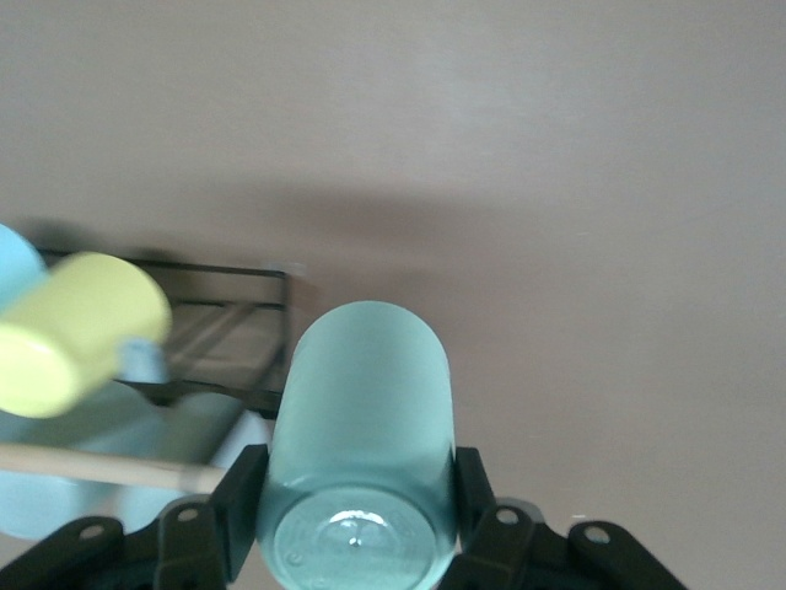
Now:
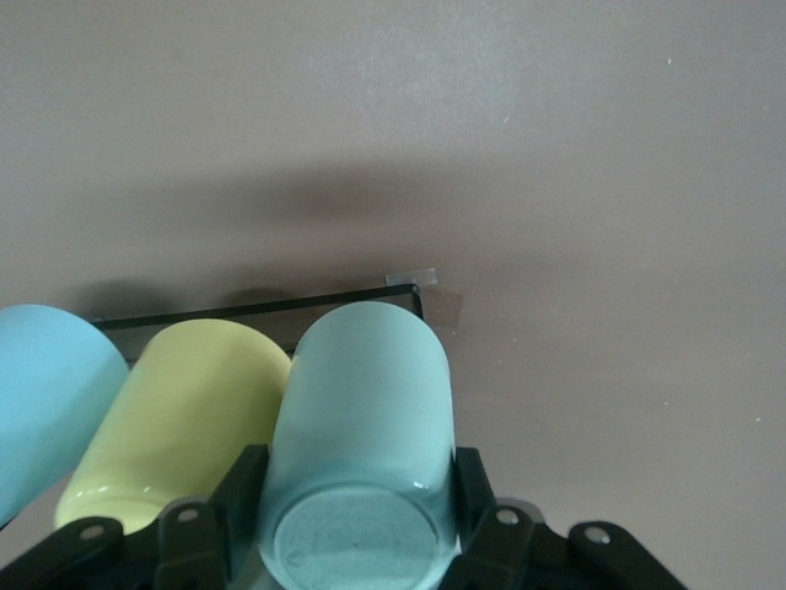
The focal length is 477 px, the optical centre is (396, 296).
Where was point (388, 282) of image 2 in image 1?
[269, 266]
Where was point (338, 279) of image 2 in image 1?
[229, 256]
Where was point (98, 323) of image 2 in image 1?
[38, 249]
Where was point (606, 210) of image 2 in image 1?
[437, 248]
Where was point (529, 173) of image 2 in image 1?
[383, 208]
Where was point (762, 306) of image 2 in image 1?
[549, 348]
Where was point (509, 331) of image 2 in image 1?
hidden
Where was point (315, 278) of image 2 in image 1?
[212, 251]
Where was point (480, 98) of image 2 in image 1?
[354, 146]
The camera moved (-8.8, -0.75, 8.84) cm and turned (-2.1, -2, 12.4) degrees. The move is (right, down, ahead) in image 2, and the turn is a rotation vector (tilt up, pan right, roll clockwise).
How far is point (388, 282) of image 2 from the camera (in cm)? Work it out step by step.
Same point in image 1: (269, 266)
Lens distortion: small
Corrected for the turn = (269, 266) rotated by (2.1, 2, -12.4) degrees = (281, 275)
Disparity in x = 281 - 388 = -107 px
Pixels from centre = 281 - 396 = -115 px
Depth = (focal length * move right - pixels from centre * move ahead) / disparity = (477 * (-8.8) - (-115) * 8.84) / (-107) = (-4197.6 - (-1016.6)) / (-107) = -3181 / (-107) = 29.7 cm
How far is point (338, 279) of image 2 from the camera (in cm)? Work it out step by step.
Same point in image 1: (229, 256)
Lens distortion: small
Corrected for the turn = (229, 256) rotated by (2.1, 2, -12.4) degrees = (240, 274)
Disparity in x = 240 - 338 = -98 px
Pixels from centre = 240 - 396 = -156 px
Depth = (focal length * move right - pixels from centre * move ahead) / disparity = (477 * (-8.8) - (-156) * 8.84) / (-98) = (-4197.6 - (-1379.04)) / (-98) = -2818.56 / (-98) = 28.8 cm
